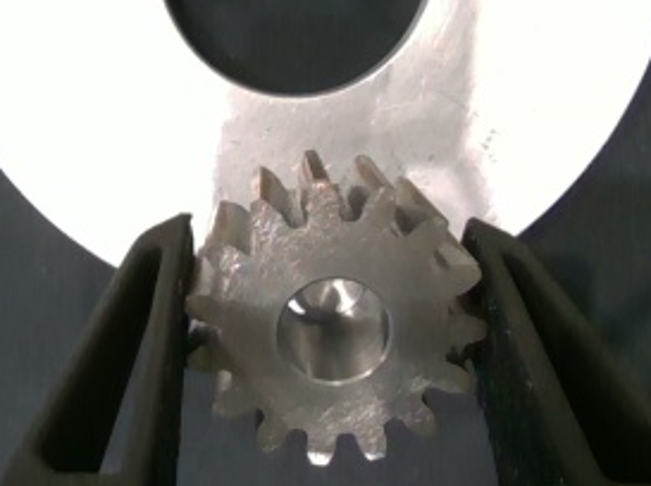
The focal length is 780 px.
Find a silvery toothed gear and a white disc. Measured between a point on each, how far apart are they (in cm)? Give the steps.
Silvery toothed gear: pixel (337, 270), depth ≈ 10.4 cm
White disc: pixel (129, 139), depth ≈ 14.9 cm
Gap across the image ≈ 4.3 cm
Depth gap = 14.9 - 10.4 = 4.5 cm
Straight-line distance = √(gap across the image² + depth gap²) = √(4.3² + 4.5²) = 6.2 cm
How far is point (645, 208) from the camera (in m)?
0.162
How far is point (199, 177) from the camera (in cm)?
15.2
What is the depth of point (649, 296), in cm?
16.8
